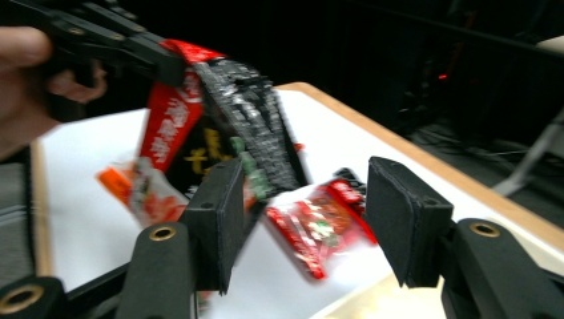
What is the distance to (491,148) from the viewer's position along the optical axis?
70.91 inches

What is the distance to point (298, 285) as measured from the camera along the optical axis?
0.298 m

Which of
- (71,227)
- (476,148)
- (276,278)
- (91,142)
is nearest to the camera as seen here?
(276,278)

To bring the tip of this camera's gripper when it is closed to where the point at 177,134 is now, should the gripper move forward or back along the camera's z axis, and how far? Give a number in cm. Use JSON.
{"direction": "forward", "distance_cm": 10.6}

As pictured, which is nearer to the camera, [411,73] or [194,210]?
[194,210]

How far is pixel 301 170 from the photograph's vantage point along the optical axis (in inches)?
6.80

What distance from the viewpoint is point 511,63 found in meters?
1.277

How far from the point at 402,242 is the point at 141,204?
24.3cm

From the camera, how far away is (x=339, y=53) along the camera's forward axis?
153.0 cm

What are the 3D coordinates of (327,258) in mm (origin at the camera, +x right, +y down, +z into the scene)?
(51, 110, 319)

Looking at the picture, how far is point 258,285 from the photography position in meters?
0.294

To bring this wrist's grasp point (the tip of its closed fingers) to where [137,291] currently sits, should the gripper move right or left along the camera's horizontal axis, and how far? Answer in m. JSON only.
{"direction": "left", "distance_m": 0.034}

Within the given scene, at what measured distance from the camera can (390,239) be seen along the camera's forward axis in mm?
81

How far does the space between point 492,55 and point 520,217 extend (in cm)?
138.8

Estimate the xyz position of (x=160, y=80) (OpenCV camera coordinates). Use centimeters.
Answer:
(-8.5, -5.6, 20.3)

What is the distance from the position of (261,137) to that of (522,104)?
6.869ft

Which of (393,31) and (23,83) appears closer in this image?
(23,83)

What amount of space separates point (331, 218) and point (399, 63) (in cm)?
145.0

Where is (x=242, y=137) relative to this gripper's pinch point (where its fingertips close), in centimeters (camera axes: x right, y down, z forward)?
(-3.1, -1.9, 5.4)

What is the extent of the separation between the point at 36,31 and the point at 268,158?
164 millimetres

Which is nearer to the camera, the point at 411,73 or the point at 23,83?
the point at 23,83

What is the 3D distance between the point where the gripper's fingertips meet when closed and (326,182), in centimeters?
30.3

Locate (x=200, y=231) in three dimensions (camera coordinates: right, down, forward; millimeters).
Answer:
(-19, 17, 68)

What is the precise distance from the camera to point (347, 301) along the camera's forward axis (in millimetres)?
236

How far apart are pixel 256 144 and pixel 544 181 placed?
6.739 feet

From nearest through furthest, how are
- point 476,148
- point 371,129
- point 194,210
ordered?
1. point 194,210
2. point 371,129
3. point 476,148

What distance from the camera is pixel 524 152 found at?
5.622 feet
